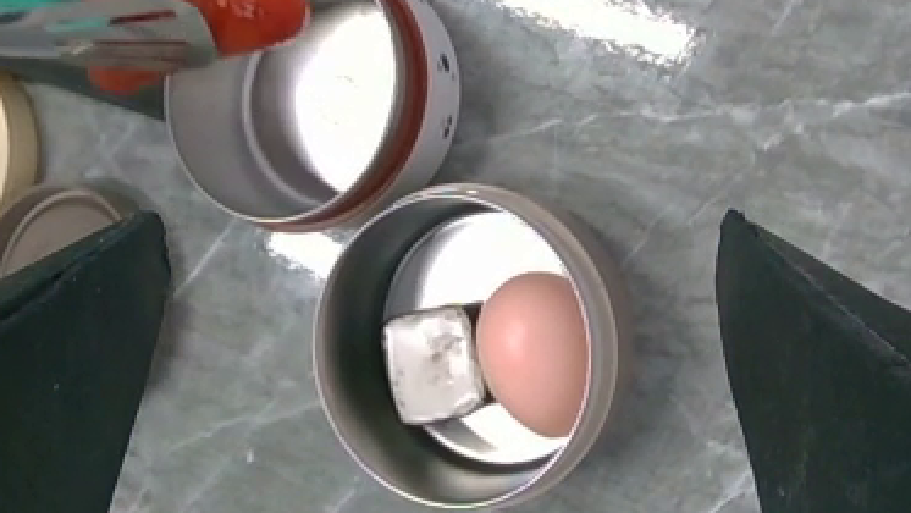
**How broad is the pink egg? Roughly is fine.**
4 cm

**Checking: how far is the red sausage from my camera right now? Roughly is fine.**
31 cm

**Find the depth of the white cube. Roughly is fine.**
36 cm

